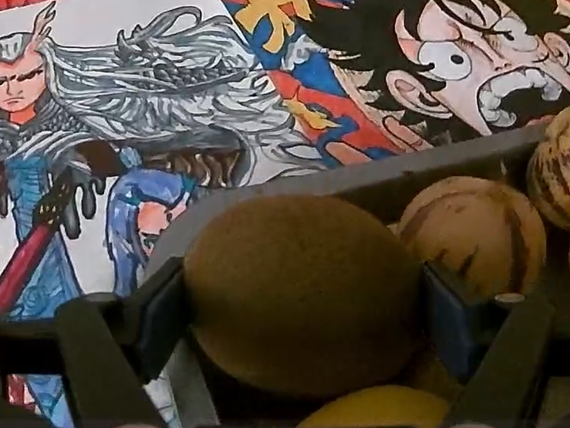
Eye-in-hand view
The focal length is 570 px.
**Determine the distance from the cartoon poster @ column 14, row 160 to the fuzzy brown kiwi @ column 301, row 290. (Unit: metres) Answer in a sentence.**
Between the cartoon poster @ column 14, row 160 and the fuzzy brown kiwi @ column 301, row 290, the distance is 0.131 metres.

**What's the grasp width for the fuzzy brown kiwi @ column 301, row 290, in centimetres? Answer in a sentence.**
The fuzzy brown kiwi @ column 301, row 290 measures 5.8 centimetres across.

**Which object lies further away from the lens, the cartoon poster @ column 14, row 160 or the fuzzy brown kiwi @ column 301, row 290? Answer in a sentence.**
Of the cartoon poster @ column 14, row 160 and the fuzzy brown kiwi @ column 301, row 290, the one farther from the camera is the cartoon poster.

